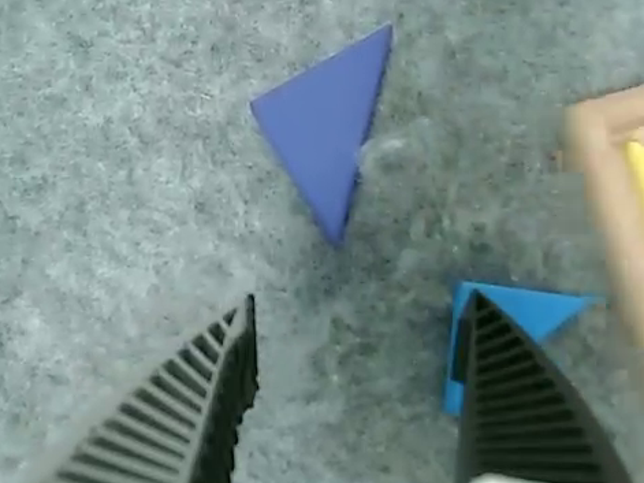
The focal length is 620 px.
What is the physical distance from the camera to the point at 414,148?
18.1cm

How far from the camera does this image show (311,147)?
17.3 centimetres

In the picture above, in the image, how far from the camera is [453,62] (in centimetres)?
18.6

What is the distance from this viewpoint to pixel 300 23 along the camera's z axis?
18.9cm

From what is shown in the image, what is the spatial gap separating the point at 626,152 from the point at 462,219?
0.05m

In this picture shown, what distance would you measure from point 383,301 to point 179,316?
0.188 feet

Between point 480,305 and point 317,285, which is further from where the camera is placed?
point 317,285

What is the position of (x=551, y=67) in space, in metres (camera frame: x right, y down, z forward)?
(0.068, -0.052, 0.185)

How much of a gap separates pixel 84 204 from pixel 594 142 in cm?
14.7

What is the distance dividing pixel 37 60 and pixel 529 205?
0.503 feet

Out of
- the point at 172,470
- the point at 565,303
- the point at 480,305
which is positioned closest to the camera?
the point at 172,470

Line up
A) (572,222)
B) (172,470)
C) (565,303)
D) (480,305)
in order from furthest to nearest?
(572,222)
(565,303)
(480,305)
(172,470)

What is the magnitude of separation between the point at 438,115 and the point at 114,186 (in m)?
0.10

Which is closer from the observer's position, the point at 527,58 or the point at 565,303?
the point at 565,303

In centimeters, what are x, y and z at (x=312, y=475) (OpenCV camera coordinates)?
(-0.3, 6.2, 16.5)

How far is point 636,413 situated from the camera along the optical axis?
0.545ft

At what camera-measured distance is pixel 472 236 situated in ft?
0.57

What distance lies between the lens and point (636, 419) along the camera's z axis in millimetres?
166

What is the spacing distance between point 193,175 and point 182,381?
8.8 cm

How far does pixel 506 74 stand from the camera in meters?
0.18

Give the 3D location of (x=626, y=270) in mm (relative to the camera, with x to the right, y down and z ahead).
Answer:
(83, 8, 170)

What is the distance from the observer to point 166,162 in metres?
0.18

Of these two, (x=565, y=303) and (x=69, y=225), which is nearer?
(x=565, y=303)
